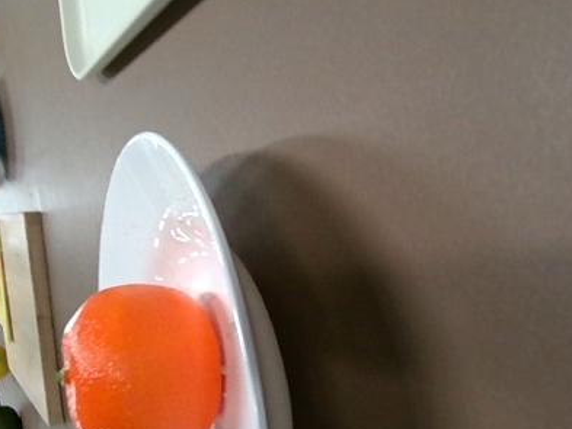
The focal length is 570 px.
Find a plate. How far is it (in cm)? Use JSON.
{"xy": [160, 229], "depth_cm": 23.4}
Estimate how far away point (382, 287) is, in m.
0.169
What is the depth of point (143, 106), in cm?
31.1
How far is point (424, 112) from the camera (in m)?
0.148
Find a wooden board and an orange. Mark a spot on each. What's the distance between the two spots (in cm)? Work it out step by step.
Wooden board: pixel (32, 349), depth ≈ 65.0 cm
Orange: pixel (141, 349), depth ≈ 19.1 cm
Difference in the image plane ≈ 26.9 cm
Depth difference = 65.0 − 19.1 = 45.9 cm
Straight-line distance = √(difference in the image plane² + depth difference²) = √(26.9² + 45.9²) = 53.2 cm
